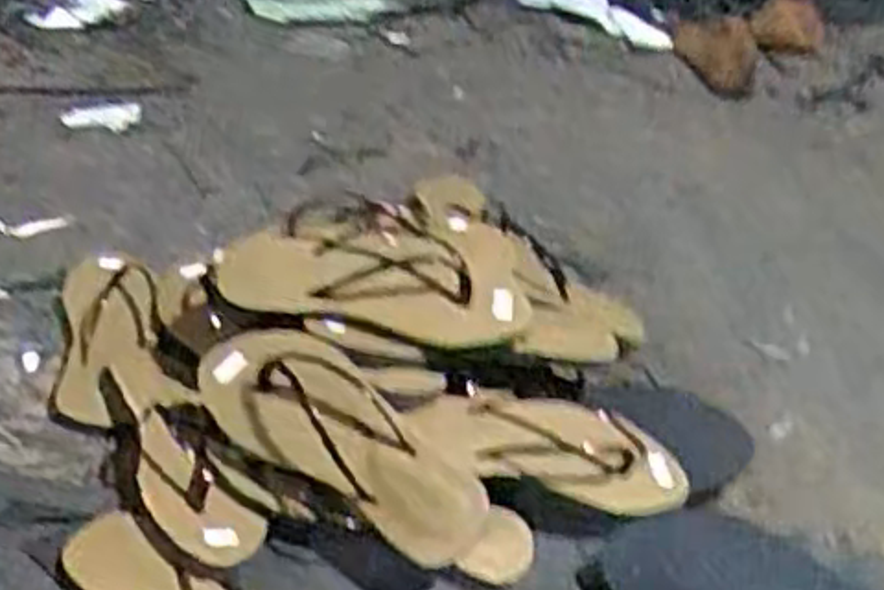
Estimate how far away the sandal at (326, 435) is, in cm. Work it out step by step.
Opposite edges: (204, 353), (483, 534)
Actual size ≈ 23.6 cm
Apparent size = √((483 - 204)² + (534 - 353)²) = 333 px
Focal length ≈ 1110 px
Distance = focal length × actual size / apparent size = 1110 × 23.6 / 333 = 78.7 cm
